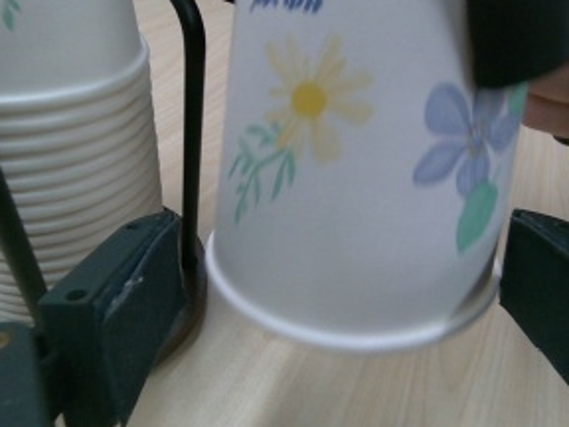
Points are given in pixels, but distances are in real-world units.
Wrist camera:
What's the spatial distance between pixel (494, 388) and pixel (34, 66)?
About 0.211 metres.
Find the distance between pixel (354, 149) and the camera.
About 0.067 metres.
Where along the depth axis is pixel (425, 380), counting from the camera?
About 0.189 metres.
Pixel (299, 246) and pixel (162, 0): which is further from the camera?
Pixel (162, 0).
